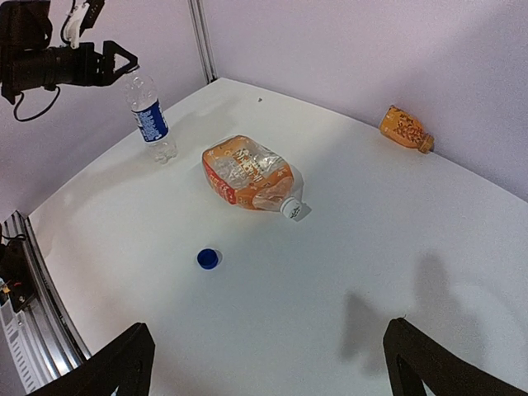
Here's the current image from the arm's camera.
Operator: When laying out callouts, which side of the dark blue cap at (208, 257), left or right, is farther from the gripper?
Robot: Left.
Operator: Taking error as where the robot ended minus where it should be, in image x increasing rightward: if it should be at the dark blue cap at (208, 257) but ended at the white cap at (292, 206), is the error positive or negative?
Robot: Positive.
